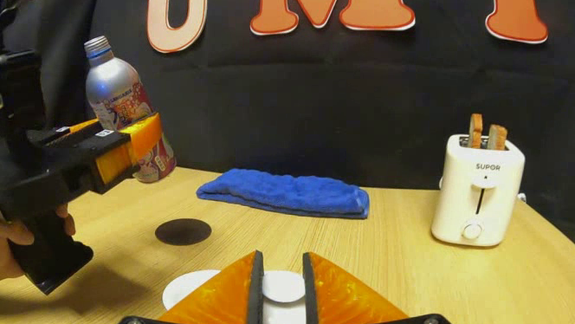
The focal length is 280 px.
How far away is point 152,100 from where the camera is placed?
77.3 cm

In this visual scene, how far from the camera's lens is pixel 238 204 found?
0.546 meters

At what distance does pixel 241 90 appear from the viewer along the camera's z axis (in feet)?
2.095

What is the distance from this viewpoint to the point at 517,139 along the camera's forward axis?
16.52 inches

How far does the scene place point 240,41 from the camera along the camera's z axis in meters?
0.597

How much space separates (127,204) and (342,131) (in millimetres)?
492

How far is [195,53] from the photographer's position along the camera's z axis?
2.157 ft

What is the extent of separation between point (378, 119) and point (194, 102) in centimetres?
48.1

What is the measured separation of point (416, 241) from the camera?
0.384 meters

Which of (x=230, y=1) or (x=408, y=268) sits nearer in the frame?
(x=408, y=268)

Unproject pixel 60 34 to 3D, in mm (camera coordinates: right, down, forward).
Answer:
(-799, -478, 614)

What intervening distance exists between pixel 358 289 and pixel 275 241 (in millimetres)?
315

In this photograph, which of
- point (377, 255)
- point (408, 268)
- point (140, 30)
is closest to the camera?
point (408, 268)

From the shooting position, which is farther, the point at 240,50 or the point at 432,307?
the point at 240,50

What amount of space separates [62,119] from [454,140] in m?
1.102

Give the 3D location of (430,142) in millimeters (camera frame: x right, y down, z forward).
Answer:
(296, -39, 515)

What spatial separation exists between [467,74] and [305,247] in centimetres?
46.0

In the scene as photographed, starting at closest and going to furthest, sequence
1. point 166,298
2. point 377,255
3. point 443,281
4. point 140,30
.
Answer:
point 166,298 → point 443,281 → point 377,255 → point 140,30

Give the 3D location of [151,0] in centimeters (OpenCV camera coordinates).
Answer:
(-44.2, -58.2, 66.9)

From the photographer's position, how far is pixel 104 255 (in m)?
0.320

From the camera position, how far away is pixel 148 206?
50.9 cm

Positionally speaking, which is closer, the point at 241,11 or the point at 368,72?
the point at 368,72

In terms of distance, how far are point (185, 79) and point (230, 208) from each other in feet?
1.421
